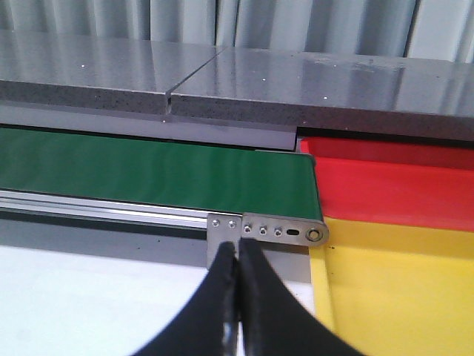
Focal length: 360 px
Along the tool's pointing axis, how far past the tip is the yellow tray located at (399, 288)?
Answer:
19.6 cm more.
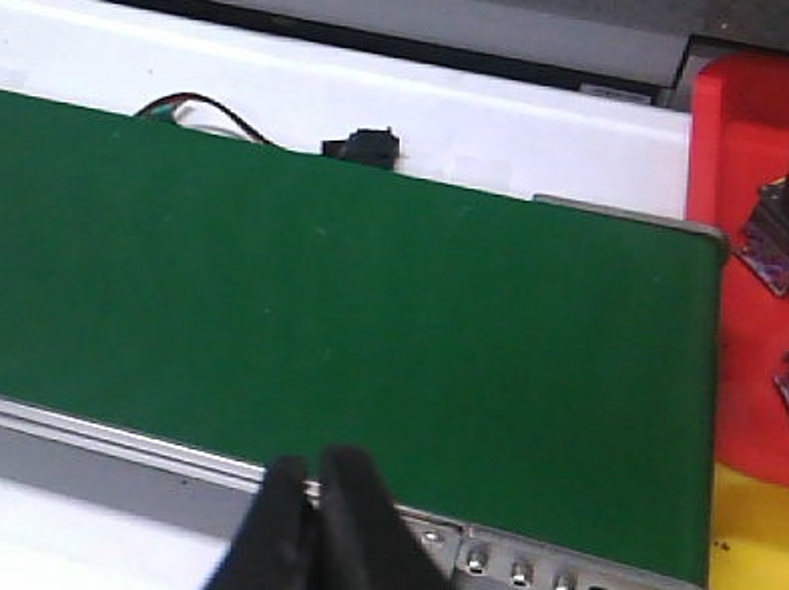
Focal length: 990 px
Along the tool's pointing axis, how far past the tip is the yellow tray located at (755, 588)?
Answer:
21.1 cm more.
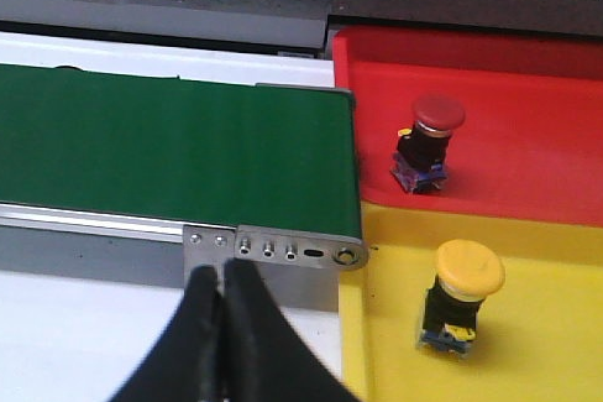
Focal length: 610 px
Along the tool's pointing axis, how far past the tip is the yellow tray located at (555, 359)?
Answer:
21.4 cm more.
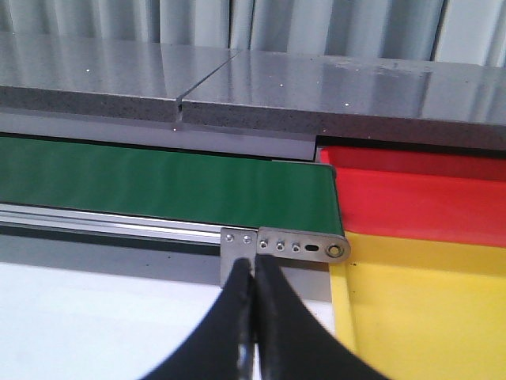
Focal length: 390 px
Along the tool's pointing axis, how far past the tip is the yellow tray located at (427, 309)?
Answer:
19.4 cm more.
